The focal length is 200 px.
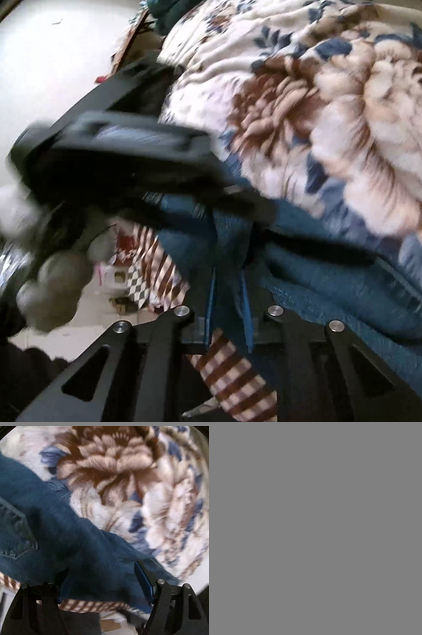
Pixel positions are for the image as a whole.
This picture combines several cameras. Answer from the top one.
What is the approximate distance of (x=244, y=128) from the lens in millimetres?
252

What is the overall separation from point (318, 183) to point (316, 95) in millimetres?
95

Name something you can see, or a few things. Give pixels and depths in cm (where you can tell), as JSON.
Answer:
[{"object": "jeans", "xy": [342, 291]}, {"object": "blanket", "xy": [374, 114], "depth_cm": 11.5}]

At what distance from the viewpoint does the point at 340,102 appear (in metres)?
0.142

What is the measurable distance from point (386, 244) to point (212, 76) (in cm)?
37.8

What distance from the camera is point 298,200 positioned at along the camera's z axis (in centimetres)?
18.4

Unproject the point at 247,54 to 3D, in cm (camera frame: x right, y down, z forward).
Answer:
(5.1, -25.1, 24.8)

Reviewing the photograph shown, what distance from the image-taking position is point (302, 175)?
7.09 inches

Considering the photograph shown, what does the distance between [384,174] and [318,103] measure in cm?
9.6

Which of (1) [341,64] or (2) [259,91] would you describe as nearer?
(1) [341,64]

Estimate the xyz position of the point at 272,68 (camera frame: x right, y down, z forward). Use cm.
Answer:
(7.6, -18.8, 20.8)

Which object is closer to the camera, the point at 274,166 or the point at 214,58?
the point at 274,166

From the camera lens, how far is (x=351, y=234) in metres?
0.139

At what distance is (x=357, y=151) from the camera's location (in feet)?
0.439

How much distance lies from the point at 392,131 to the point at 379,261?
10.6 centimetres

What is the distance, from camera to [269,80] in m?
0.215

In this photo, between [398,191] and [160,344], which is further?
[398,191]

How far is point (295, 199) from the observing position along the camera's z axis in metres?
0.187
